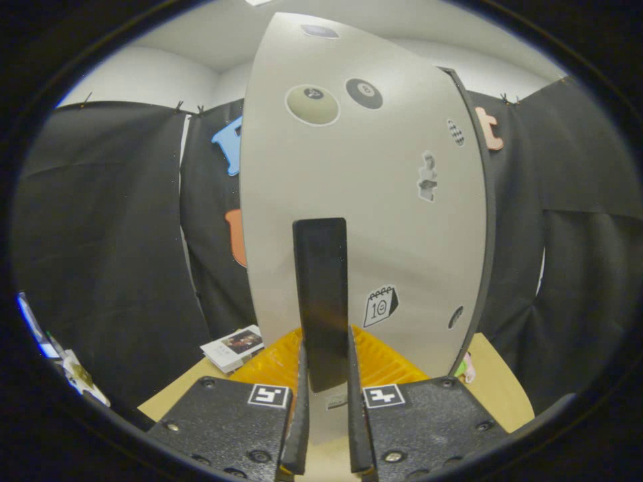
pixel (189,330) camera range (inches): 36
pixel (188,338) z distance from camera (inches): 35
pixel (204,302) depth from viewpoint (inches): 39
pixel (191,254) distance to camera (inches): 38
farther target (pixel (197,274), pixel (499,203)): pixel (197,274)
